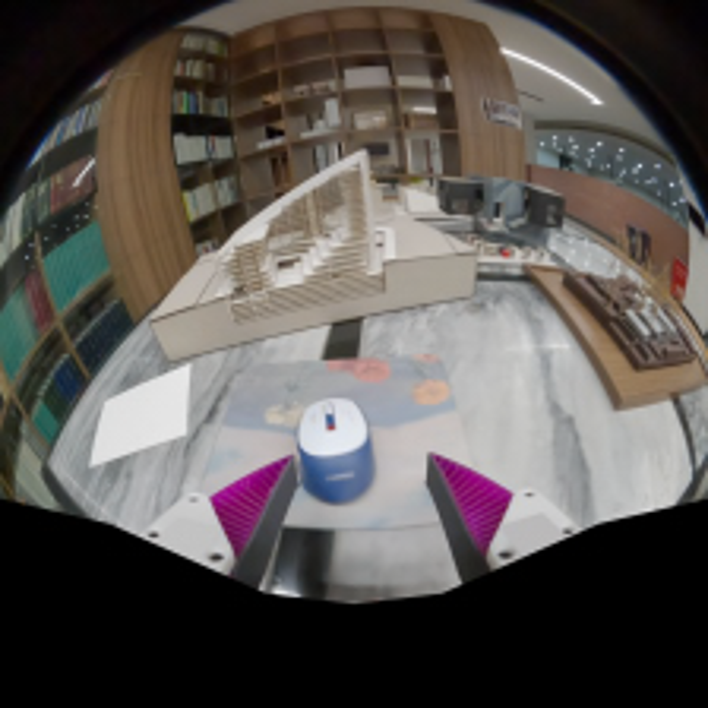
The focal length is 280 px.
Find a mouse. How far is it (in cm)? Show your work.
Location: (336, 450)
Endpoints: (298, 450), (371, 450)
Apparent size = 371 − 298 = 73 px
Physical size ≈ 5.8 cm
Distance from the camera = focal length × physical size / apparent size = 280 × 5.8 / 73 = 22.2 cm
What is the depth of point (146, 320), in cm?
56.6
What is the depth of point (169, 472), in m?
0.231
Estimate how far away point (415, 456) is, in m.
0.235
